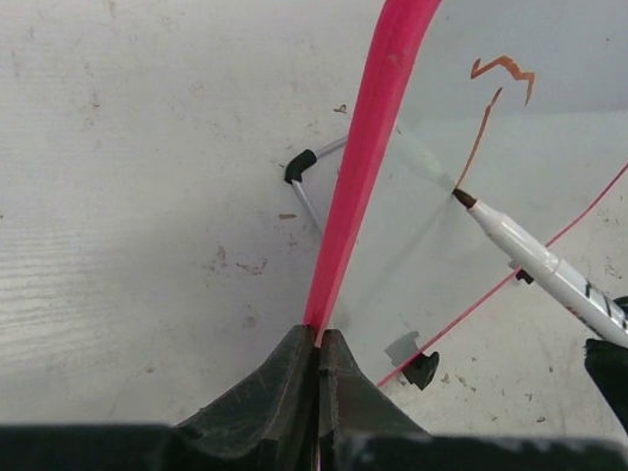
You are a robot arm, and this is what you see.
The side offset from the fingertips to the marker works out to 66 mm to the right.
The along-axis distance from the fingertips to the marker works out to 10 mm.
